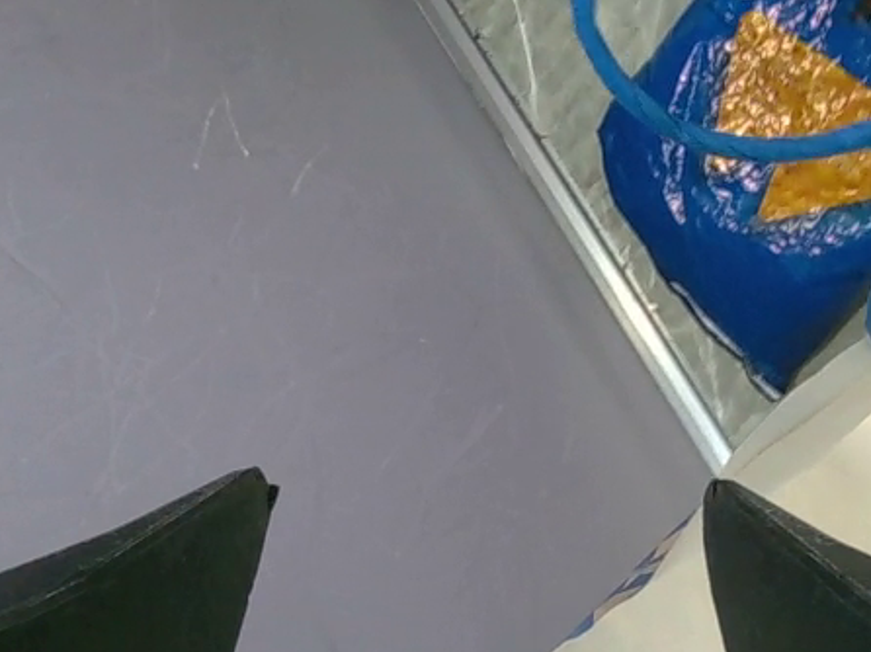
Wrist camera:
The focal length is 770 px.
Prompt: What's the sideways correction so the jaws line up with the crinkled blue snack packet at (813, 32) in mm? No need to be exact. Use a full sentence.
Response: I need to move sideways to line up with the crinkled blue snack packet at (813, 32), and the move is 132 millimetres right.

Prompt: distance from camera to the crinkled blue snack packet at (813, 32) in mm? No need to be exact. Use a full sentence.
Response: From the lens, the crinkled blue snack packet at (813, 32) is about 326 millimetres away.

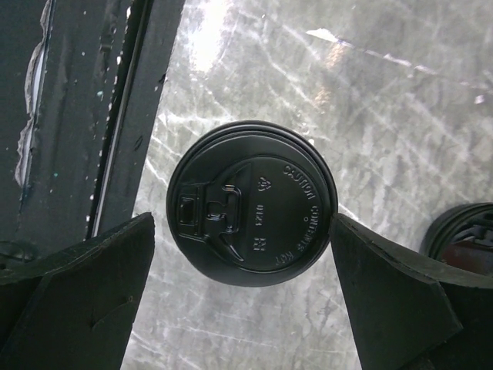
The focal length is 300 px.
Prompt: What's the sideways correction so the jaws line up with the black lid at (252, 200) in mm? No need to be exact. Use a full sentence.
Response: I need to move sideways to line up with the black lid at (252, 200), and the move is 5 millimetres right.

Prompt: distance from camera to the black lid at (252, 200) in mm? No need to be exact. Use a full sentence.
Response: From the lens, the black lid at (252, 200) is about 145 millimetres away.

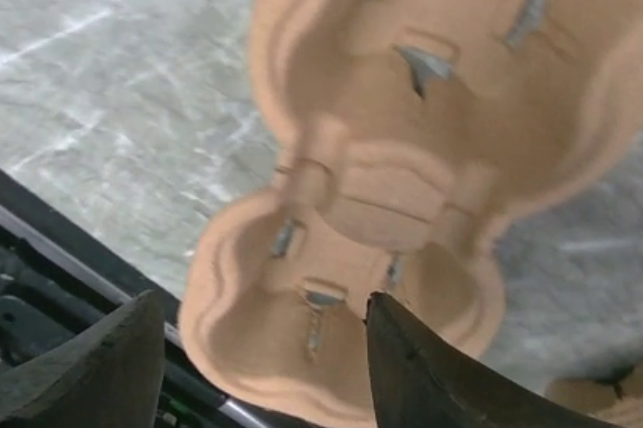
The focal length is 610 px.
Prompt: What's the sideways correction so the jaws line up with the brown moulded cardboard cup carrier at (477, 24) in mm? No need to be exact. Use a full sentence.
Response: I need to move sideways to line up with the brown moulded cardboard cup carrier at (477, 24), and the move is 64 millimetres right.

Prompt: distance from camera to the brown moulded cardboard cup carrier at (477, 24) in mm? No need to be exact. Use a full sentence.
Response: From the lens, the brown moulded cardboard cup carrier at (477, 24) is about 189 millimetres away.

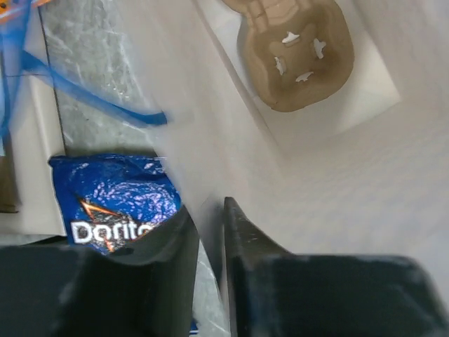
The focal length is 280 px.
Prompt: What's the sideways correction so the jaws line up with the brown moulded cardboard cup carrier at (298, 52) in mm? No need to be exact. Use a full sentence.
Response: I need to move sideways to line up with the brown moulded cardboard cup carrier at (298, 52), and the move is 87 millimetres right.

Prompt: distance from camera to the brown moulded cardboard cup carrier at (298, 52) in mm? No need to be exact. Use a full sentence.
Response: From the lens, the brown moulded cardboard cup carrier at (298, 52) is about 307 millimetres away.

